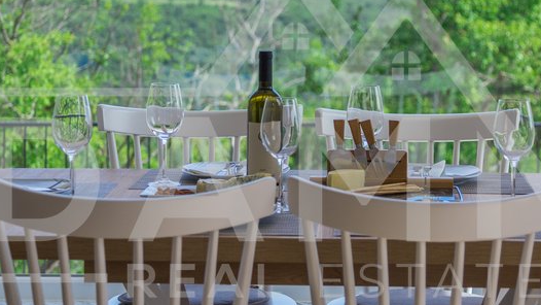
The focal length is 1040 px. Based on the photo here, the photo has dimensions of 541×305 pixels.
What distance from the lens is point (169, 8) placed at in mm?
3589

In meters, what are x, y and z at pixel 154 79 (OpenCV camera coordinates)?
(-0.40, -0.25, 3.61)

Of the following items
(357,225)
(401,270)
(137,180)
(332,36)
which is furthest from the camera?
(332,36)

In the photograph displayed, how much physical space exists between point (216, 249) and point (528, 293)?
85cm

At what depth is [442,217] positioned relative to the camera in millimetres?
1522

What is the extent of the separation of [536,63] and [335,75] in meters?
0.69

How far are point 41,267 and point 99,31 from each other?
2.94 feet

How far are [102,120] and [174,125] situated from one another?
589 millimetres

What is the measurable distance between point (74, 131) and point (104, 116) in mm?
754

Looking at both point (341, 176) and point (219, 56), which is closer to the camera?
point (341, 176)

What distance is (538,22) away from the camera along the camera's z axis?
11.5 ft

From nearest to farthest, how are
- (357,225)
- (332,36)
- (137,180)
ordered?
(357,225)
(137,180)
(332,36)

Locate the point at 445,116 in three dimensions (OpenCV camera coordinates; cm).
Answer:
(50, -10, 296)

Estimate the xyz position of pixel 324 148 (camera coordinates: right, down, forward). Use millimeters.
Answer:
(189, -13, 3633)

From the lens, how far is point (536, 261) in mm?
1831

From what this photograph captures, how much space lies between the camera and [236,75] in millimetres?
3602

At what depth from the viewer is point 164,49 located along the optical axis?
3.61 metres

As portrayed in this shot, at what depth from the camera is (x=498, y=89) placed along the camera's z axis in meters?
3.53

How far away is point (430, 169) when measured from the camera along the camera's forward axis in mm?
2481

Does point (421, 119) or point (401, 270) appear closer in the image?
point (401, 270)

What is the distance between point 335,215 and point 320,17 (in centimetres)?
209

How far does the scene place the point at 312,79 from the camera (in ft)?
11.8

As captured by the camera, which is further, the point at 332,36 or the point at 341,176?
the point at 332,36
